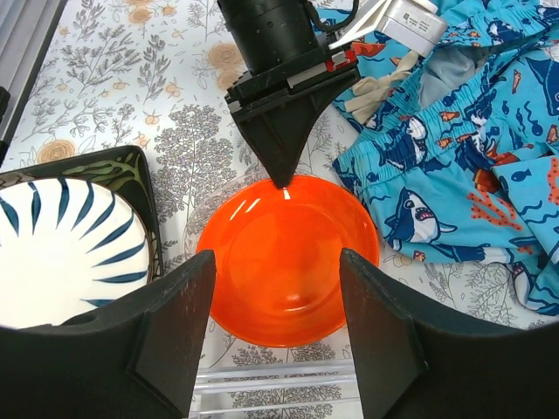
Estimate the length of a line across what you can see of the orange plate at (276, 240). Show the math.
True size ≈ 13.4 cm
Opposite edges: (275, 188), (309, 343)
Size in pixels = sqrt((309 - 275)^2 + (343 - 188)^2) = 159 px
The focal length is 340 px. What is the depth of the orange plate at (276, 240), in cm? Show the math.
Distance = focal length * true size / size in pixels = 340 * 13.4 / 159 = 28.7 cm
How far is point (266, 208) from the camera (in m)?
0.308
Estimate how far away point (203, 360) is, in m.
0.275
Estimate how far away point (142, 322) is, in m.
0.073
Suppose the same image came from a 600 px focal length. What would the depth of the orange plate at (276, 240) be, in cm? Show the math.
Distance = focal length * true size / size in pixels = 600 * 13.4 / 159 = 50.6 cm
